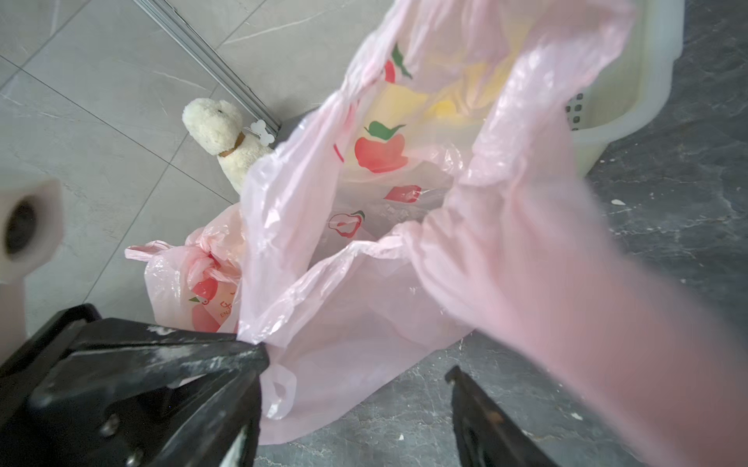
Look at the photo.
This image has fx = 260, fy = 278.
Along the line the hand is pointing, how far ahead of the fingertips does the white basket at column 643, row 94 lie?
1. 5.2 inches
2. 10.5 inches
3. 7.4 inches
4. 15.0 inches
1. 5.2 inches
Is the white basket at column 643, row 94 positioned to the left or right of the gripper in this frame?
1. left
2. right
2. right
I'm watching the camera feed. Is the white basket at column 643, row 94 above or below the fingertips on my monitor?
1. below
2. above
2. above
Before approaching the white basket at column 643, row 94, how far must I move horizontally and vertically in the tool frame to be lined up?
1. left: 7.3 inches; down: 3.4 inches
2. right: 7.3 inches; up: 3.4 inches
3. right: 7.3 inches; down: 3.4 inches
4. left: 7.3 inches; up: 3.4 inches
2. right: 7.3 inches; up: 3.4 inches
